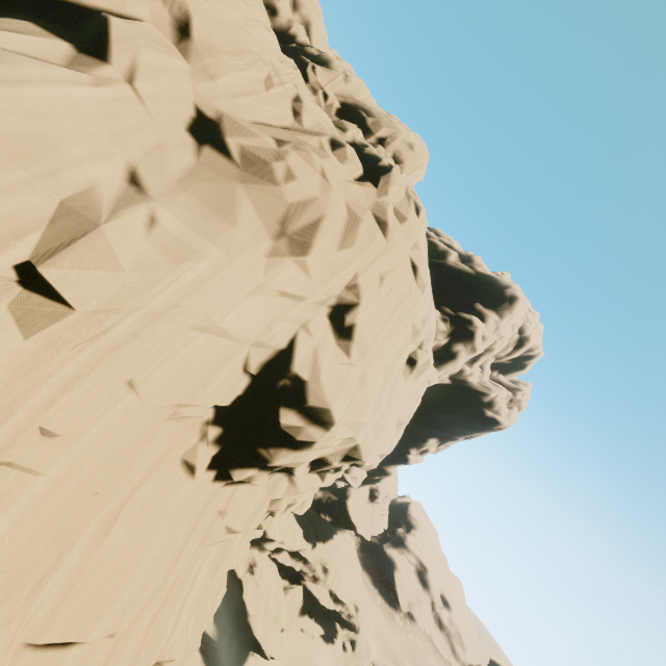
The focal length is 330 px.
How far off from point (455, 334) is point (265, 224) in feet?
84.6

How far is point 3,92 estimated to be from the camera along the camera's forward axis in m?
4.98

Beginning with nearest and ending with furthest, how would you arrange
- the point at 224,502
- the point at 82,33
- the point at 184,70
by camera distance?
the point at 82,33 → the point at 184,70 → the point at 224,502

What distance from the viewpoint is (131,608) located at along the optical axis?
7684mm

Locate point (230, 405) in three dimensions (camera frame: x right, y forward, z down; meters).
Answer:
(-2.90, 9.43, 2.05)

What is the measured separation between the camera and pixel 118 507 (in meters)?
7.57

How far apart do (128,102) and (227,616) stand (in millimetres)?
40365

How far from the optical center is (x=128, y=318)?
18.3 feet

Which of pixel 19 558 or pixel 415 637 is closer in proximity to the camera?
pixel 19 558

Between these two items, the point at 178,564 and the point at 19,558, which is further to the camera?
the point at 178,564

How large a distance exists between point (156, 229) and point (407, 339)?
10612mm

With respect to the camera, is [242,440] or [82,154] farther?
[242,440]

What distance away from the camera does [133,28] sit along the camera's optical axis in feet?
24.3

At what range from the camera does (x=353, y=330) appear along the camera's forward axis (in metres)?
11.0

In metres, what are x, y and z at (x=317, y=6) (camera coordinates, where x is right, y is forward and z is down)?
(-1.16, 25.67, -25.15)

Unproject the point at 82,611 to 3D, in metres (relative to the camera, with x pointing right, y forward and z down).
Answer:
(-5.02, 6.68, 5.59)

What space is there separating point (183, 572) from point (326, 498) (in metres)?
40.7

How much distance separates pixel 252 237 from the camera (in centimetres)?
718

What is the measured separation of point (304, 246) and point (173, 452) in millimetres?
6241

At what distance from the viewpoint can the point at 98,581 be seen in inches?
275

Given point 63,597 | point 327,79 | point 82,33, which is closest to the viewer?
point 63,597

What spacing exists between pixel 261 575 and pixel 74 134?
40.1m

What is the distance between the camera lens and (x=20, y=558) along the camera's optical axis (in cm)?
533
